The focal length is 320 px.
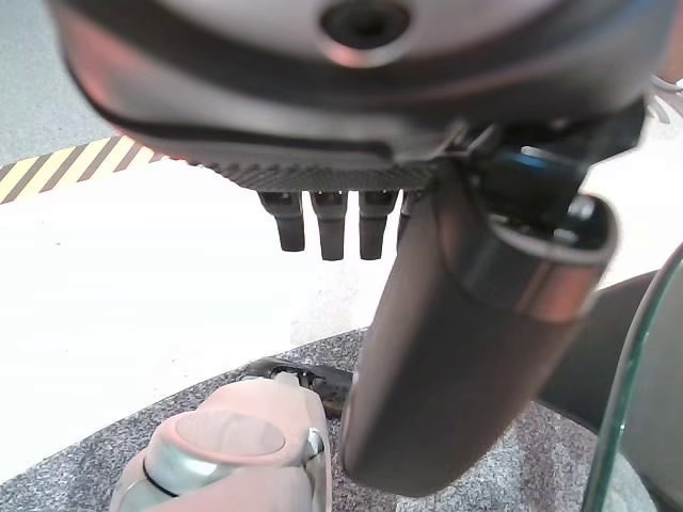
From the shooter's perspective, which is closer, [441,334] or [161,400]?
[441,334]

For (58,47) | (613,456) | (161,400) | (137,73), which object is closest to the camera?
(137,73)

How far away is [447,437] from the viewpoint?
67 millimetres

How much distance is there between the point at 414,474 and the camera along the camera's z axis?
78 mm

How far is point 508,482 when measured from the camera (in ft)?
1.554

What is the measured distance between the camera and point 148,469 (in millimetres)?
144

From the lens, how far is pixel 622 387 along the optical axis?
0.602 feet

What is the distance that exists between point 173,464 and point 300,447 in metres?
0.074

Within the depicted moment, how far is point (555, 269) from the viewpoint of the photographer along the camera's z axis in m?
0.045

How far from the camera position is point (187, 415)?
17.1 cm

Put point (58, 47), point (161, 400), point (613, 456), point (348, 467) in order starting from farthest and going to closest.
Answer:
point (58, 47), point (161, 400), point (613, 456), point (348, 467)

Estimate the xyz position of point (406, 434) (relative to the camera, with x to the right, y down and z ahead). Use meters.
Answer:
(0.011, 0.035, 0.069)

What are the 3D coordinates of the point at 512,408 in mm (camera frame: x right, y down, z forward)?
(29, 25, 59)

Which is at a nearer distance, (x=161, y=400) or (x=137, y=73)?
(x=137, y=73)

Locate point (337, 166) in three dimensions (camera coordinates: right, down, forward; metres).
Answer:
(-0.003, -0.020, 0.061)

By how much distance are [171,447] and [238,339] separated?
1.262 ft

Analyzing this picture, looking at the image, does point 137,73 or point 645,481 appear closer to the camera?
point 137,73

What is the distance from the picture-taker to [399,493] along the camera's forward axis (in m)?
0.086

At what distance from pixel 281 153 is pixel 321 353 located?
493 mm

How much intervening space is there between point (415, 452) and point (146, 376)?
531 mm

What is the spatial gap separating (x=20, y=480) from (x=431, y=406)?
1.994ft

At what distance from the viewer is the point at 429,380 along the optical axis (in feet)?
0.191

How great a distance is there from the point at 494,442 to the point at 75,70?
0.324 feet
